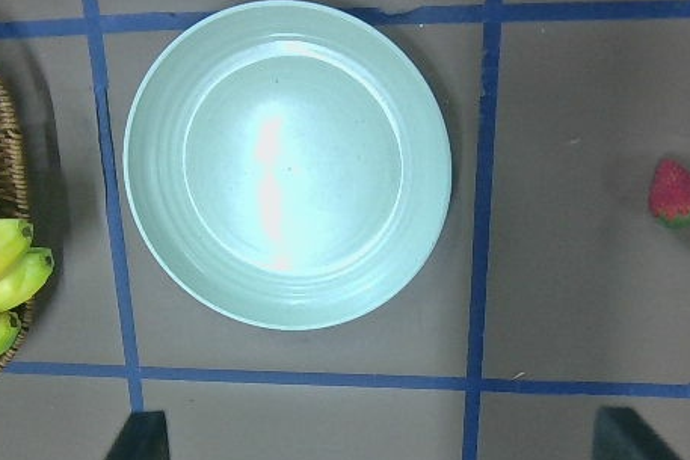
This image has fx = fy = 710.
**Question:** Suppose a robot must pull the red strawberry at (677, 192), not push it, so it ends up further off-centre in the image. Which side of the red strawberry at (677, 192) should the gripper hold, left or right?
**Answer:** right

**Question:** Which side edge of the image is the red strawberry at (677, 192) not close to, left or right?
**Answer:** left

